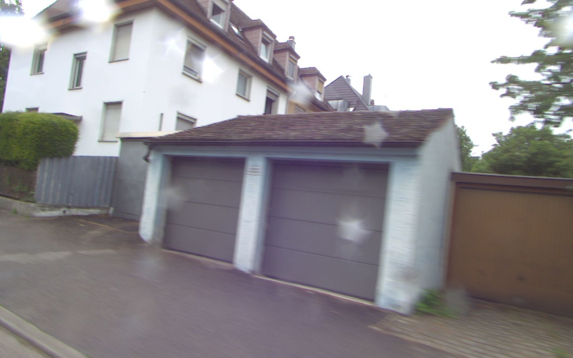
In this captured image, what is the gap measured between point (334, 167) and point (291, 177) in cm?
89

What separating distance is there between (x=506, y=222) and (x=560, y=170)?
1018 centimetres

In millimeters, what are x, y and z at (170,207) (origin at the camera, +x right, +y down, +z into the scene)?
(-2645, 614, 8551)

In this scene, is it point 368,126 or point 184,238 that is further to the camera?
point 184,238

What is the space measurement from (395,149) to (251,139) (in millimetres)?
2888

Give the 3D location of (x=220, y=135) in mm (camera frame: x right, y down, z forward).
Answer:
(-1428, -900, 8244)

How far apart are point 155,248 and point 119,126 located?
271 inches

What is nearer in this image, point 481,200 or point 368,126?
point 368,126

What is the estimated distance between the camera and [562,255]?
7.22 metres

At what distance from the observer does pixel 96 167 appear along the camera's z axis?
10.4 metres

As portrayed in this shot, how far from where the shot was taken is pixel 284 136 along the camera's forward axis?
734 cm

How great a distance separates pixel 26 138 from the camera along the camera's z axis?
368 inches

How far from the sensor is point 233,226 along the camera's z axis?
7.58m

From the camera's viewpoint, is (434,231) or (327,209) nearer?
(327,209)

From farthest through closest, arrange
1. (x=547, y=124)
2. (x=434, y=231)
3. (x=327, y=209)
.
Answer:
(x=547, y=124) > (x=434, y=231) > (x=327, y=209)

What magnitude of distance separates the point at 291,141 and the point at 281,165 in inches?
29.2

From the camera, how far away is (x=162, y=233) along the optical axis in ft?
27.9

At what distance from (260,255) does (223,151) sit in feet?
6.97

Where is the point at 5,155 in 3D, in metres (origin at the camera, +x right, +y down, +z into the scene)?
(-7.28, -0.58, 9.78)

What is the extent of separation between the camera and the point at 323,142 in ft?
20.3

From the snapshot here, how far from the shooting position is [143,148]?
10.3 m

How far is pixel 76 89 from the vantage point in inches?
591

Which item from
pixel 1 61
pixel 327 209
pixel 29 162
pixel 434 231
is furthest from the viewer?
pixel 1 61
